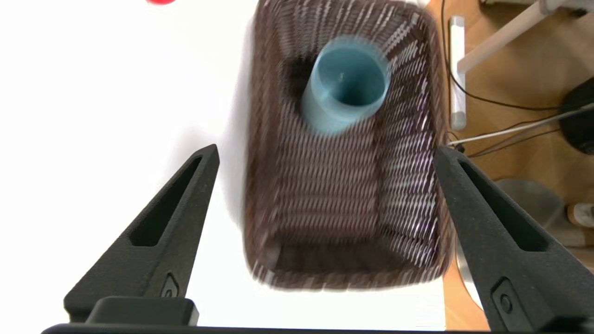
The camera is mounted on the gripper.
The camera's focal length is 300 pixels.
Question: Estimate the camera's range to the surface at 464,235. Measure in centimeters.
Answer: It's about 10.6 cm away.

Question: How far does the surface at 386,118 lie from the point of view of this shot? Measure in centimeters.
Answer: Its depth is about 39.6 cm.

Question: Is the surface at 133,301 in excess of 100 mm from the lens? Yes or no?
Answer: No.

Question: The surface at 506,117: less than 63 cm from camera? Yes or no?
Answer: No.

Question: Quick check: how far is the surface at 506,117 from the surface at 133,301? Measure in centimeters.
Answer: Looks like 149.0 cm.

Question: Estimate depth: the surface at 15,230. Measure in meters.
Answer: Maybe 0.322 m.

